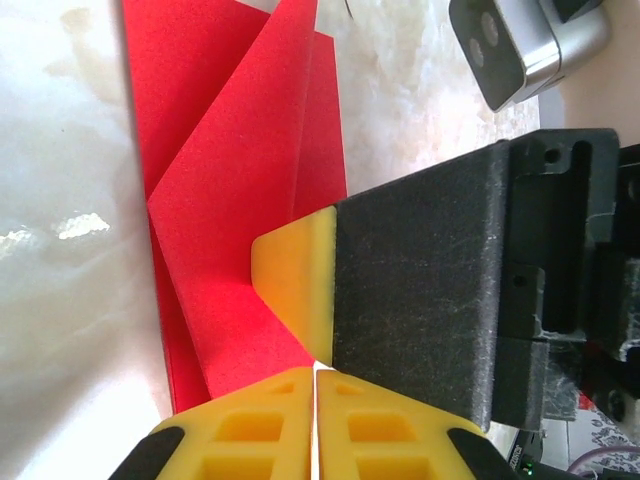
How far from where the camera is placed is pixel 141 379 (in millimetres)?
106

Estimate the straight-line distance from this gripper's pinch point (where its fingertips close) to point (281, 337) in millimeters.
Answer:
52

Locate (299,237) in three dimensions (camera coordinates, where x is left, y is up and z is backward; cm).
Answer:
(0.4, 0.1, -9.8)

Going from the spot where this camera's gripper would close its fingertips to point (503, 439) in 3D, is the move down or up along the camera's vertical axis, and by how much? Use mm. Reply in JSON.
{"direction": "down", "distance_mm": 149}

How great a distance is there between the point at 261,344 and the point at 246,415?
0.07m

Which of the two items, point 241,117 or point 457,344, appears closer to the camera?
point 457,344

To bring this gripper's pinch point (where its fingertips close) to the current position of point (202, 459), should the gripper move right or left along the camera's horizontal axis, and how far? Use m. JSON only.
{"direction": "left", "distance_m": 0.017}

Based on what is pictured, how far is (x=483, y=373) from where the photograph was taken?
0.07m

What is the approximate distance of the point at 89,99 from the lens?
0.10 meters

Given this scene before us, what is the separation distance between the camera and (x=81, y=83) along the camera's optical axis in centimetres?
9.3

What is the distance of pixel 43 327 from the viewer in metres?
0.09

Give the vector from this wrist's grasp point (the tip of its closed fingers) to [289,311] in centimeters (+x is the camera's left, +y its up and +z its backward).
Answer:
(0.7, 1.6, -0.9)

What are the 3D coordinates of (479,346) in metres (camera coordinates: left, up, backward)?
(-0.028, -0.018, -0.067)

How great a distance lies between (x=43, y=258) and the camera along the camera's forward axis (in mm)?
88

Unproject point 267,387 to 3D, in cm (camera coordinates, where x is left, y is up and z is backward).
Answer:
(0.9, -2.9, -7.9)

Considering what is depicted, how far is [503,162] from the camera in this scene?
0.222ft

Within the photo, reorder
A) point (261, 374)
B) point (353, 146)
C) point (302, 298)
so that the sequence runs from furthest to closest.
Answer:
point (353, 146), point (261, 374), point (302, 298)

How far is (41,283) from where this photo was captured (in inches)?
3.47

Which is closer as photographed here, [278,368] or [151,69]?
[151,69]

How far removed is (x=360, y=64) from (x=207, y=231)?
0.386 feet

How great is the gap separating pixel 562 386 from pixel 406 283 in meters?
0.04

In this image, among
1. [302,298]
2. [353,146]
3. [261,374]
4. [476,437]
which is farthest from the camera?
[353,146]

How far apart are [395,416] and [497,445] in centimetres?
35.2

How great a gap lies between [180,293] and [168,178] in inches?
1.29

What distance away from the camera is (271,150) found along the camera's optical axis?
12.1 centimetres

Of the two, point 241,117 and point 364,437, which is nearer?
point 364,437

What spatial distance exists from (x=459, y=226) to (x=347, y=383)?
0.04 meters
